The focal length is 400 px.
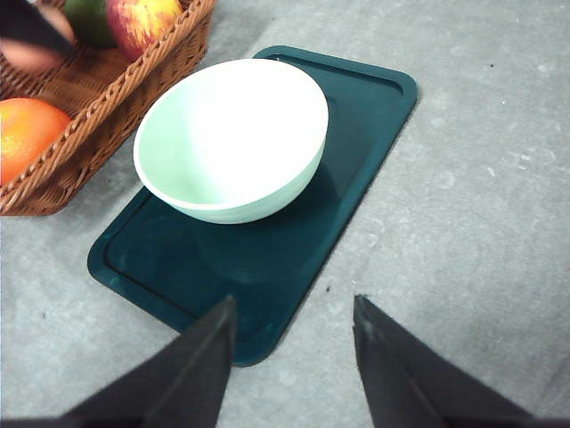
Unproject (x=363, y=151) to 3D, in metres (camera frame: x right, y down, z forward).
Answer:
(0.055, -0.048, 0.313)

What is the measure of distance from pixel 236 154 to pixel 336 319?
0.152 m

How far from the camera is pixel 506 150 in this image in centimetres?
29.6

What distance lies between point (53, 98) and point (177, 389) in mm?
422

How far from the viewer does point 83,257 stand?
1.019 ft

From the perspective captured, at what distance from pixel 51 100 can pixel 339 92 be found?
0.287 metres

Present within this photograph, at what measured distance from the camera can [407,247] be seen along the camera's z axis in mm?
270

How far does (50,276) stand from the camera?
0.306m

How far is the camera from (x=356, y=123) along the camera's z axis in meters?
0.329

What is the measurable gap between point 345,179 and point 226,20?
0.261 metres

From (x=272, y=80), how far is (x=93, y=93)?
21.2 cm

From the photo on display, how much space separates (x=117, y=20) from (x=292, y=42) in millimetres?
162

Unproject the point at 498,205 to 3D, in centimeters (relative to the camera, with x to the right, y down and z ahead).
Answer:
(14.0, -0.5, 27.5)

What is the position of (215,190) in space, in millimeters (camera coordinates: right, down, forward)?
(-60, -17, 309)

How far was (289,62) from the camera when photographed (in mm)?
385

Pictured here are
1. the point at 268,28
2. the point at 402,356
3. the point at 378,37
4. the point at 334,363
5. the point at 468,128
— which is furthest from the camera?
the point at 268,28

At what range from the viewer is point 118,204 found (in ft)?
1.090

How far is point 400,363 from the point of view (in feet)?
0.275

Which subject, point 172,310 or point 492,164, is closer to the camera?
point 172,310

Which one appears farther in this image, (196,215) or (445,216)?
(445,216)

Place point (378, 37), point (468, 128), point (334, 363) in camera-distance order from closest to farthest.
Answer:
point (334, 363) → point (468, 128) → point (378, 37)

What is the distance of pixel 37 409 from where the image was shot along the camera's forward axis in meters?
0.254

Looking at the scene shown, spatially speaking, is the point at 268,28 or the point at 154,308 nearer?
the point at 154,308
